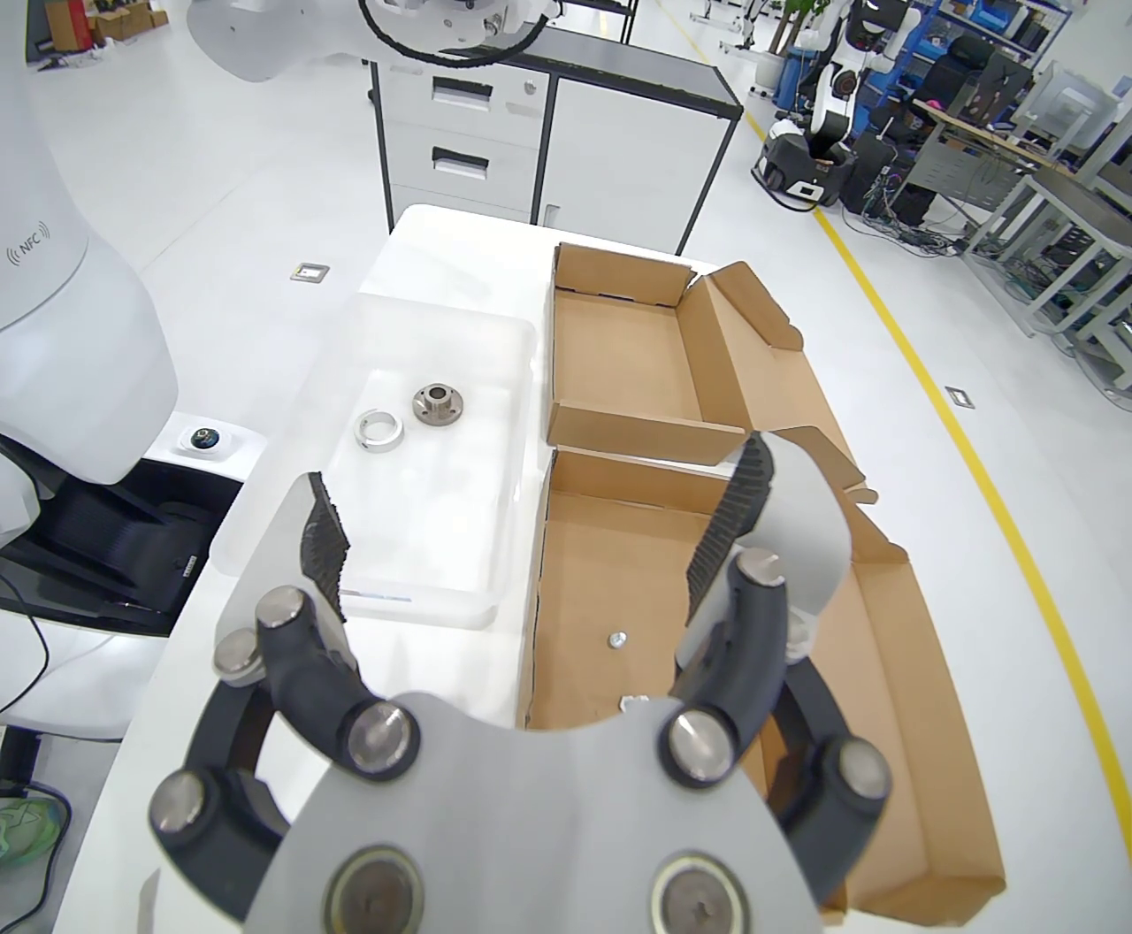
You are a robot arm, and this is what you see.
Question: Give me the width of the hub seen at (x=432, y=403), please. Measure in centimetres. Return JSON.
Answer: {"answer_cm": 5.5}

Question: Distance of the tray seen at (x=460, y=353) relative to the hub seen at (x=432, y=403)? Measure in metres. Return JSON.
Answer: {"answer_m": 0.079}

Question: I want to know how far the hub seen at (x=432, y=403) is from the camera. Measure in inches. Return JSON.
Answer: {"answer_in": 18.1}

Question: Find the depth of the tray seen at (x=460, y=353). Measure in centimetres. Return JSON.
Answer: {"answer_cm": 50.1}

